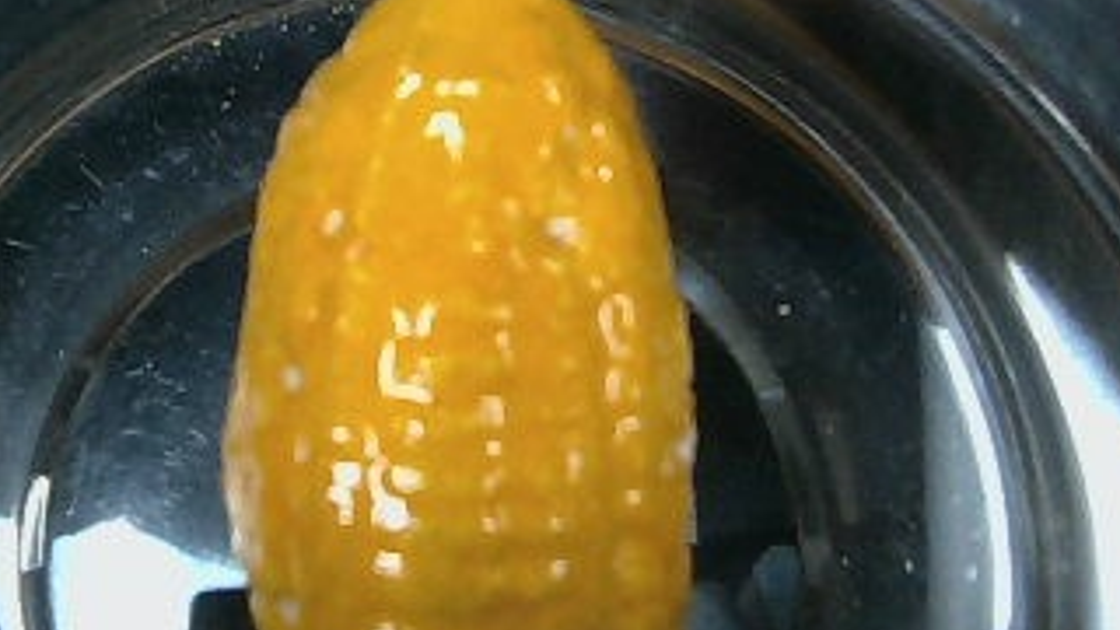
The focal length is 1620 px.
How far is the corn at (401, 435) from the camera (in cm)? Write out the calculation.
Physical span ≈ 4.4 cm
Opposite edges: (225, 435), (691, 435)
Span in the image = 691 − 225 = 466 px
Distance = focal length × physical span ÷ span in the image = 1620 × 4.4 ÷ 466 = 15.3 cm
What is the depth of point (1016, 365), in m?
0.226
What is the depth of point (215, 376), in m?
0.274
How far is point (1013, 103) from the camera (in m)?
0.199
